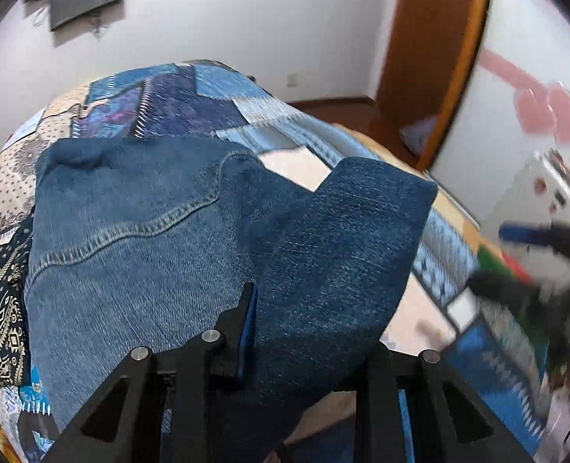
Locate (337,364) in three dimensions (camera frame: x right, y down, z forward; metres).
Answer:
(0.016, 0.040, 0.063)

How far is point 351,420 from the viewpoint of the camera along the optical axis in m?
0.11

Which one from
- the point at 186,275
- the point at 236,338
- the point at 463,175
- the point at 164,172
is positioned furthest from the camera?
the point at 463,175

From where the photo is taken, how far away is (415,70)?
133.2 centimetres

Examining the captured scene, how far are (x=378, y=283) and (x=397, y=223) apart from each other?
2.2 centimetres

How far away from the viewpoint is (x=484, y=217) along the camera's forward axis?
0.87 meters

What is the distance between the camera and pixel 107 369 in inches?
2.85

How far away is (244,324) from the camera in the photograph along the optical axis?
77 mm

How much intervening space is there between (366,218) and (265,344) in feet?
0.18

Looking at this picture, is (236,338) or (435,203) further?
(435,203)

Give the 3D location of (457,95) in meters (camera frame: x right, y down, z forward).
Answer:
(0.781, -0.621, 0.737)

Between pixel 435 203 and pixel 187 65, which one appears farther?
pixel 187 65

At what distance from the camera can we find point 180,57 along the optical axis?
966 mm

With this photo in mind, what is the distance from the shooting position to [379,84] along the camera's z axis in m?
1.72

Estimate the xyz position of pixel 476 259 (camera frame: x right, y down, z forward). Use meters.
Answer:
(0.214, 0.030, 0.202)

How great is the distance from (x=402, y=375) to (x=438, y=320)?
14.5cm

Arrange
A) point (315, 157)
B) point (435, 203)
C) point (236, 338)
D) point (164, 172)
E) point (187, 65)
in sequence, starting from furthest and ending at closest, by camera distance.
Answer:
1. point (187, 65)
2. point (315, 157)
3. point (435, 203)
4. point (164, 172)
5. point (236, 338)

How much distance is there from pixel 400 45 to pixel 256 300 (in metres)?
2.16

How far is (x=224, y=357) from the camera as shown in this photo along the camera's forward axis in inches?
2.55

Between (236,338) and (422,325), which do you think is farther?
(422,325)

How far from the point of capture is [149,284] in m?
0.11

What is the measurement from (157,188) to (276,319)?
127mm

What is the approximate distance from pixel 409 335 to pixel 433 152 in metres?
1.18
